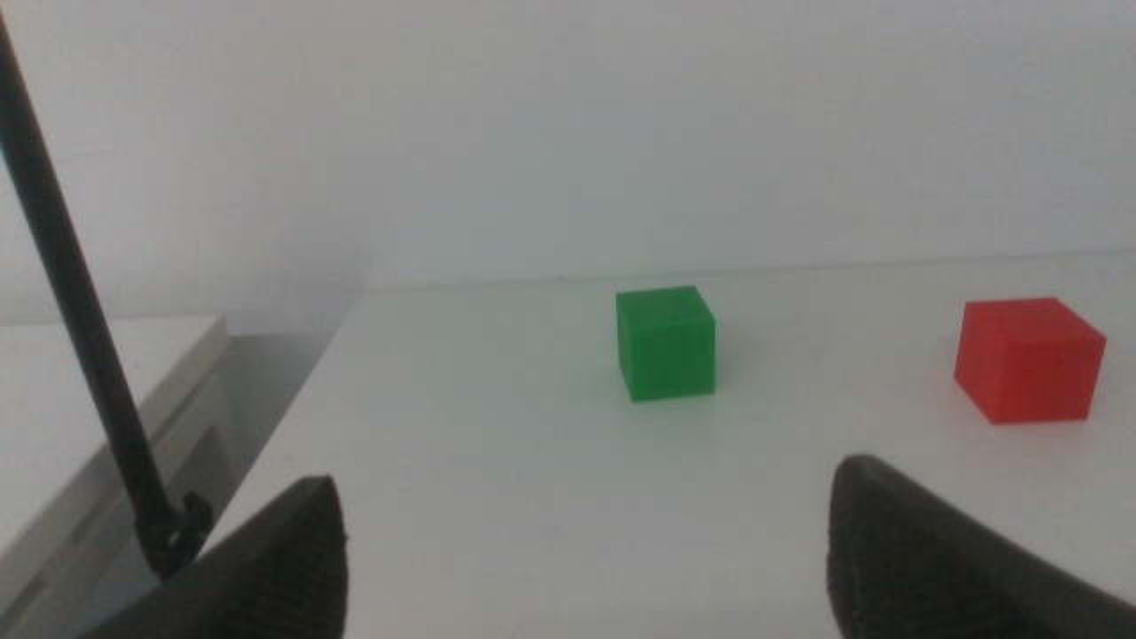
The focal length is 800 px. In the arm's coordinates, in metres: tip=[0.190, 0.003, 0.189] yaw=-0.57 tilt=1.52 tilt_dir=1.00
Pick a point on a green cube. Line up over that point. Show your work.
Green cube: pixel (664, 316)
Where the gripper would land: below the image
Gap right in the image ≈ 0.046 m
Gap up in the image ≈ 0.330 m
Image right, in the arm's axes = (cos(yaw), sin(yaw)) = (cos(-0.57), sin(-0.57)) = (0.842, -0.540)
Image up, in the arm's axes = (-sin(yaw), cos(yaw)) = (0.540, 0.842)
Move = gap right * image right + gap up * image up = 0.046 * (0.842, -0.540) + 0.330 * (0.540, 0.842) = (0.217, 0.253) m
New position = tip + move = (0.190, 0.003) + (0.217, 0.253) = (0.407, 0.256) m
Length of the move = sqrt(0.217^2 + 0.253^2) = 0.333 m
Lined up to begin with (within 0.02 m)? 0.333 >= 0.02, so no
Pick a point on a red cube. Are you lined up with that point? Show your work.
Red cube: pixel (1032, 348)
Where the gripper would land: below the image
Gap right in the image ≈ 0.225 m
Gap up in the image ≈ 0.268 m
Image right, in the arm's axes = (cos(yaw), sin(yaw)) = (cos(-0.57), sin(-0.57)) = (0.842, -0.540)
Image up, in the arm's axes = (-sin(yaw), cos(yaw)) = (0.540, 0.842)
Move = gap right * image right + gap up * image up = 0.225 * (0.842, -0.540) + 0.268 * (0.540, 0.842) = (0.334, 0.104) m
New position = tip + move = (0.190, 0.003) + (0.334, 0.104) = (0.524, 0.107) m
Length of the move = sqrt(0.334^2 + 0.104^2) = 0.350 m
Lined up (within 0.02 m)? 0.350 >= 0.02, so no
